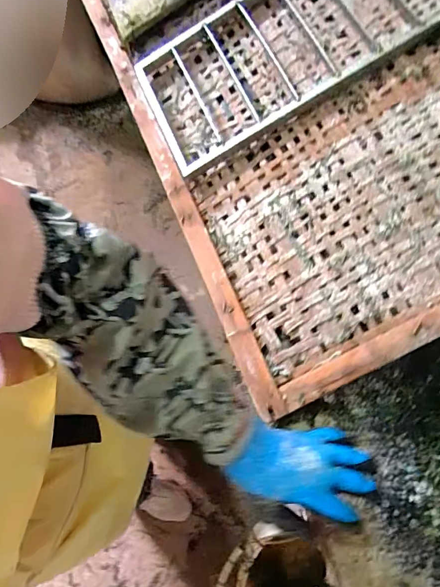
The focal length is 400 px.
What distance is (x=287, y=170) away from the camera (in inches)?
22.98

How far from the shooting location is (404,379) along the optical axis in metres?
0.536

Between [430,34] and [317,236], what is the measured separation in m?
0.312

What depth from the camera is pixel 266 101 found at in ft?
2.096

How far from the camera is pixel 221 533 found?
113.5 centimetres

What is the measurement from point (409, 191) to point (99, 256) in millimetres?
407

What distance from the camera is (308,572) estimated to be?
3.237 feet

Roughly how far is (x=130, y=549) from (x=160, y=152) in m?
1.100

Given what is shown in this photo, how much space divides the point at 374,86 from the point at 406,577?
64.4 cm

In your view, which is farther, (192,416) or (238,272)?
(238,272)

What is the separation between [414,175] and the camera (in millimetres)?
518

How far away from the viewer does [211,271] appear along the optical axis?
578 millimetres

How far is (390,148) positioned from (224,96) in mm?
288

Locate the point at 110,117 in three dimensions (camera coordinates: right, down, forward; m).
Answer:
(-0.441, -0.714, 1.725)

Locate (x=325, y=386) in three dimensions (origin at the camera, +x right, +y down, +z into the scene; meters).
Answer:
(0.137, 0.121, 0.493)

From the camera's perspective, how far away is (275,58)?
2.093 feet

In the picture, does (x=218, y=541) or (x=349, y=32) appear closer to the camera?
(x=349, y=32)

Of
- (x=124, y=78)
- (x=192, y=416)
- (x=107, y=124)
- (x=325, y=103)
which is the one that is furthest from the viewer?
(x=107, y=124)

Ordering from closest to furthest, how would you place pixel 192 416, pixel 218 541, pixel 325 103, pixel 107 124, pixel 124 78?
pixel 192 416 < pixel 325 103 < pixel 124 78 < pixel 218 541 < pixel 107 124

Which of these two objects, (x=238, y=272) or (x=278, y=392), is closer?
(x=278, y=392)

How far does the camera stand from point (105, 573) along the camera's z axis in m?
1.128

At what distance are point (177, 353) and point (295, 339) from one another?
0.210 m

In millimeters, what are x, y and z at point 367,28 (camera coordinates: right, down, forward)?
(220, -382, 591)
